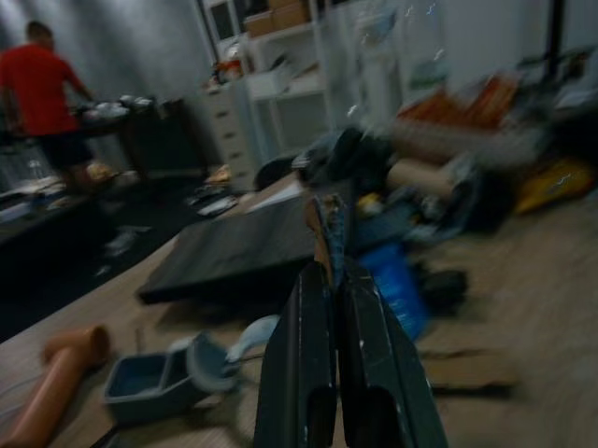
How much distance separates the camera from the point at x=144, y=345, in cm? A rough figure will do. approximately 37cm
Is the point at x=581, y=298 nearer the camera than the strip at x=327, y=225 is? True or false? false
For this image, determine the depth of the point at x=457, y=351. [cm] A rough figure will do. approximately 25cm
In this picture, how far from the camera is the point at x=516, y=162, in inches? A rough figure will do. approximately 16in
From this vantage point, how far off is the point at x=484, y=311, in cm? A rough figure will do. approximately 28cm
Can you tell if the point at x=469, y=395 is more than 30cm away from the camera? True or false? false
